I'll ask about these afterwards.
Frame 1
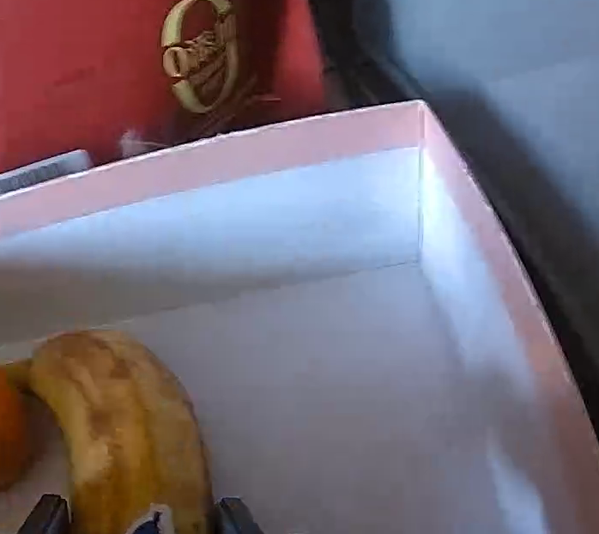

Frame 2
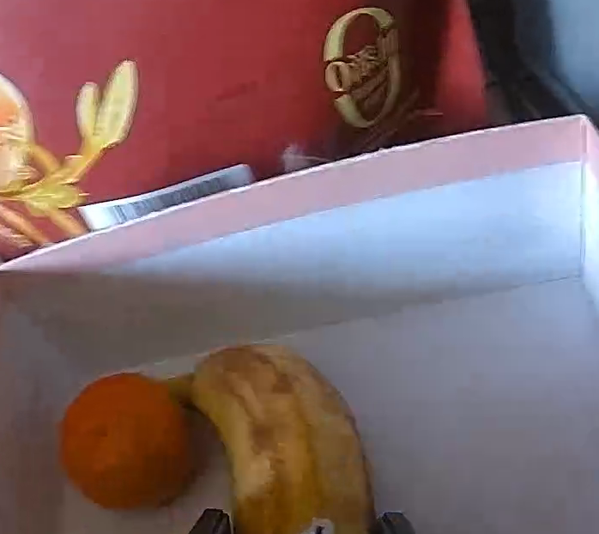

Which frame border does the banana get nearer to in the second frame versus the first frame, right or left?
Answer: Right.
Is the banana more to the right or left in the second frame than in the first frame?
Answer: Right.
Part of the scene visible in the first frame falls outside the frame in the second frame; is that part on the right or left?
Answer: Right.
